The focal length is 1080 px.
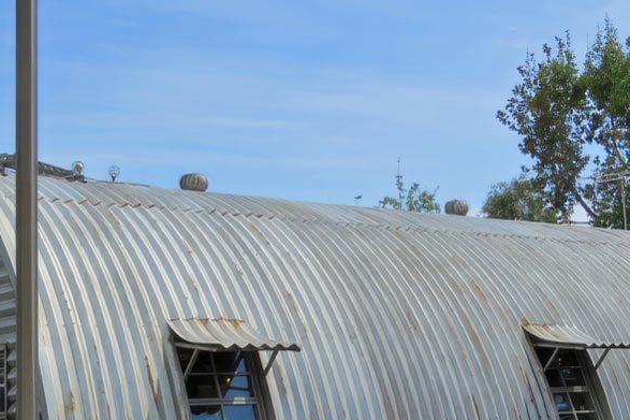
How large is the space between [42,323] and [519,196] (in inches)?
1484

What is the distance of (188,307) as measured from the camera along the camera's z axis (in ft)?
44.7

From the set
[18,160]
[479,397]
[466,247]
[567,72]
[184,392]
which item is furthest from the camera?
[567,72]

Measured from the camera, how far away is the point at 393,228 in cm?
1849

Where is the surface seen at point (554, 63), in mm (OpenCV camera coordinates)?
(8714, -5318, 40773)

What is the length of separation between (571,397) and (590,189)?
25076mm

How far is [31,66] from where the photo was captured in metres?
8.49

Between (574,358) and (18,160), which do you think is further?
(574,358)

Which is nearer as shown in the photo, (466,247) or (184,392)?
(184,392)

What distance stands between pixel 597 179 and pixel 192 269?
28.9 m

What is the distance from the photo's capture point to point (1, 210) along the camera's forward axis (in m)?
13.7

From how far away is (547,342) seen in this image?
1677 centimetres

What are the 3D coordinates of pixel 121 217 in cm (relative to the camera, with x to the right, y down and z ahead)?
(-266, 10, 1475)

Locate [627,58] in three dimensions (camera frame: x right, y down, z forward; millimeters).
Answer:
(10841, -5249, 39062)

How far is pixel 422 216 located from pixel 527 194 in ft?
89.4

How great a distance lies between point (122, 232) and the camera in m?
14.3

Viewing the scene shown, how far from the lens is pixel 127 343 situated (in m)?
12.7

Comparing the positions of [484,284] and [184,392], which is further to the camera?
[484,284]

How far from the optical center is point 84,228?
549 inches

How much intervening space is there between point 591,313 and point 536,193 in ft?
84.1

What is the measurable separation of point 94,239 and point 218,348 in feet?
7.78

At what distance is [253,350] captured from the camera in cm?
1319

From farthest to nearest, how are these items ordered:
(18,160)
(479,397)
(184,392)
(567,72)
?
1. (567,72)
2. (479,397)
3. (184,392)
4. (18,160)
